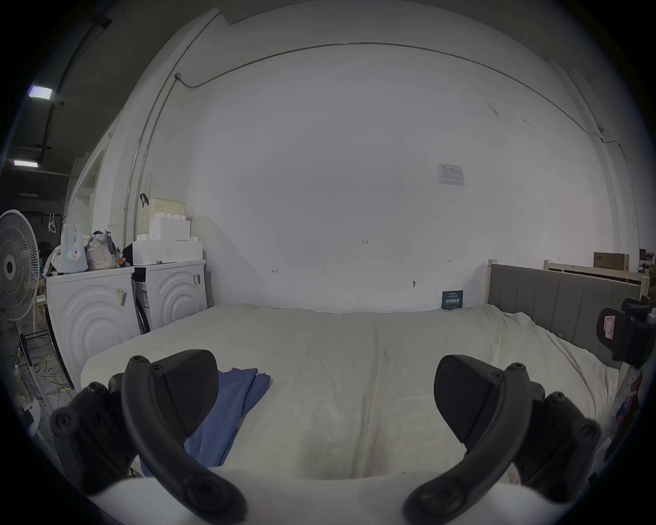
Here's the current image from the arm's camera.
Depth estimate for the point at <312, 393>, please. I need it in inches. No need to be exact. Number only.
18

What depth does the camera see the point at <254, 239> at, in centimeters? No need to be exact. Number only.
138

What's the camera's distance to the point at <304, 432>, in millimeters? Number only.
318

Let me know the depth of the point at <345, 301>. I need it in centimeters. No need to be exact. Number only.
130

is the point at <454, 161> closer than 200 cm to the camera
yes

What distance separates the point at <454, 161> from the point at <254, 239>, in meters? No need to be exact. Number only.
1.64

